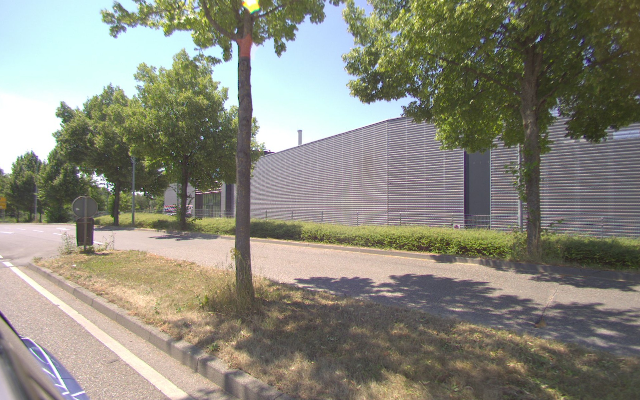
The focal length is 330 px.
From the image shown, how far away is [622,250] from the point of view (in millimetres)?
9353

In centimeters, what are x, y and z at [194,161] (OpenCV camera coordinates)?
(-650, -195, 1799)

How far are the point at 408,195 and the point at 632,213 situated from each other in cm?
1067

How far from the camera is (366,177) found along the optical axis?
2476cm

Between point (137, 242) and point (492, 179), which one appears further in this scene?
point (492, 179)

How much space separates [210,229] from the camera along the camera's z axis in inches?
898

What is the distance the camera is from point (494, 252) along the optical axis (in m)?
11.3

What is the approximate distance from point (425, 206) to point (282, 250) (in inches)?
521

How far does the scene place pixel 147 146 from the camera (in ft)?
51.6

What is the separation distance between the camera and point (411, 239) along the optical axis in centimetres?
1323

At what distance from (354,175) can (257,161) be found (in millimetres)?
10082

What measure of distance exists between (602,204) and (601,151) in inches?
95.0

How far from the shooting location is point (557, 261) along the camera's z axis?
22.3 feet

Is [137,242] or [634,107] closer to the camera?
[634,107]

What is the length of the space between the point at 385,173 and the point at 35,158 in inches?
2023

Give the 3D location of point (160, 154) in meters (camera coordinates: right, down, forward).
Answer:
(-8.65, -2.41, 18.56)

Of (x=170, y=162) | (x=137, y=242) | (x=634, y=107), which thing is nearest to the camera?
(x=634, y=107)

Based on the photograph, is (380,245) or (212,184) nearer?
(380,245)

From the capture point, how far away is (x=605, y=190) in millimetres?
15449

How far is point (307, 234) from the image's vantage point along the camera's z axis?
16.9 m

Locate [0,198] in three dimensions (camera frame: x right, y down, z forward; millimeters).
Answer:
(-47801, -61, 50549)

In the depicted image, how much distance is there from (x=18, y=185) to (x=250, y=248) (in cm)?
5035

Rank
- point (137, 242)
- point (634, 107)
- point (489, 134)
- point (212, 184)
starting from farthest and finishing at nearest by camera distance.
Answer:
1. point (212, 184)
2. point (137, 242)
3. point (489, 134)
4. point (634, 107)
